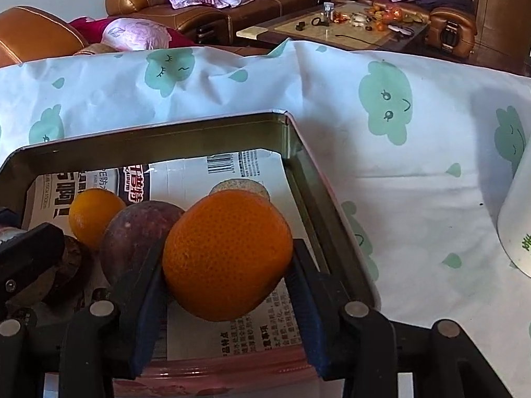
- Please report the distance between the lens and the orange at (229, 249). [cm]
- 9.3 centimetres.
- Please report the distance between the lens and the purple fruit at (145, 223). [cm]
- 13.2 centimetres.
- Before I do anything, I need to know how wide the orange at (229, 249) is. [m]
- I'd say 0.044 metres.
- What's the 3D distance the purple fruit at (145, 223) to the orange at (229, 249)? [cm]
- Roughly 5.3 centimetres in a straight line.
